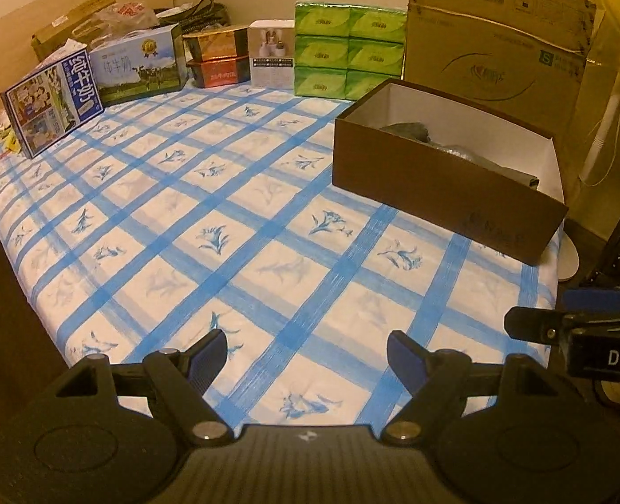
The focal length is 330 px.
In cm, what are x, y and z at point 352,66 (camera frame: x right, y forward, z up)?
(10.2, 70.2, 44.3)

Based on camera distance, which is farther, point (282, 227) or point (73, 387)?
point (282, 227)

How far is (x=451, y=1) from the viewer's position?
0.487 meters

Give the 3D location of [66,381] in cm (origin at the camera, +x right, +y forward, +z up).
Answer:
(-6.7, 6.8, -3.6)

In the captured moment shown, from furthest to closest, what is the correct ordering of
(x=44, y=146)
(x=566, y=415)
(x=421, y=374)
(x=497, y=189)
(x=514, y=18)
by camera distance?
(x=44, y=146) > (x=514, y=18) > (x=497, y=189) > (x=421, y=374) > (x=566, y=415)

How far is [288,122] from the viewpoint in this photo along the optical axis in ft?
2.198

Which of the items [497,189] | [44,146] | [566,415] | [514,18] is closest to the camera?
[566,415]

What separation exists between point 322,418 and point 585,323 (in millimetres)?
241

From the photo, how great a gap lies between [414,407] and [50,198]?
0.727 metres

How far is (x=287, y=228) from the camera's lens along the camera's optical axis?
1.482 ft

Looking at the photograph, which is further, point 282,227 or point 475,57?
point 475,57

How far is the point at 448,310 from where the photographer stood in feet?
1.190

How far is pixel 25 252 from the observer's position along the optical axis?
1.374ft

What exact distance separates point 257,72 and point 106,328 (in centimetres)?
73.7

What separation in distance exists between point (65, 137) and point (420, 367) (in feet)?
3.323

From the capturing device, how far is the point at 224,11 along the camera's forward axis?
131.1 cm

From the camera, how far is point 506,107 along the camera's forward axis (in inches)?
22.65

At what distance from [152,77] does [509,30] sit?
0.928 m

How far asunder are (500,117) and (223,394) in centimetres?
61.9

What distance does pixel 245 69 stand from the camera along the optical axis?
83.4 centimetres

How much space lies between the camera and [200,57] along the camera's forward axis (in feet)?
2.587

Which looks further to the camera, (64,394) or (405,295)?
(405,295)

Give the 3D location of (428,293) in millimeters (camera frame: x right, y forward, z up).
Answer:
(143, 380, -49)
